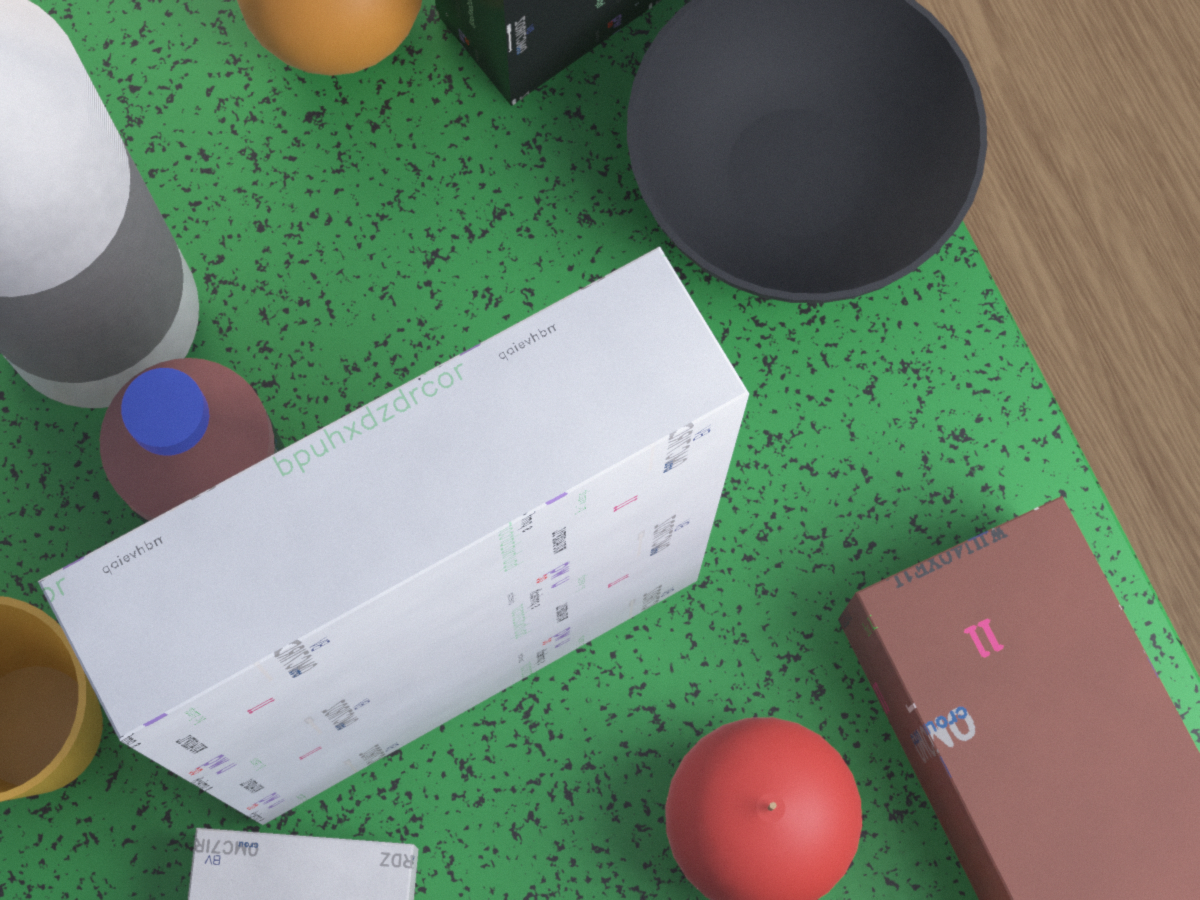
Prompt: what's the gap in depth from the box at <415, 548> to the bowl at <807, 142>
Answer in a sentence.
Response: The depth offset of the bowl at <807, 142> relative to the box at <415, 548> is 34.8 centimetres.

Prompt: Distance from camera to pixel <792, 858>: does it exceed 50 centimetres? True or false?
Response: True

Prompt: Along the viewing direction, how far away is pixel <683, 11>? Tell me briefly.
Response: Pixel <683, 11> appears at a camera distance of 95.4 centimetres.

